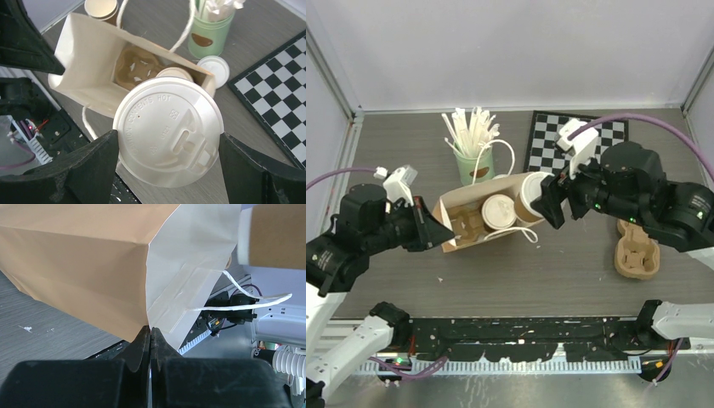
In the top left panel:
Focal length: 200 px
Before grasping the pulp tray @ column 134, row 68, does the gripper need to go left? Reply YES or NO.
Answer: YES
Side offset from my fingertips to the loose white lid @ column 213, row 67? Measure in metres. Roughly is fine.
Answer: Right: 0.12 metres
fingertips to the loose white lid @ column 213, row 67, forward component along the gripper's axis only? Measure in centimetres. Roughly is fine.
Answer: 36 centimetres
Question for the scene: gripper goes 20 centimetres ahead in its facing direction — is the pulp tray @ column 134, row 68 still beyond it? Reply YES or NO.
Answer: YES
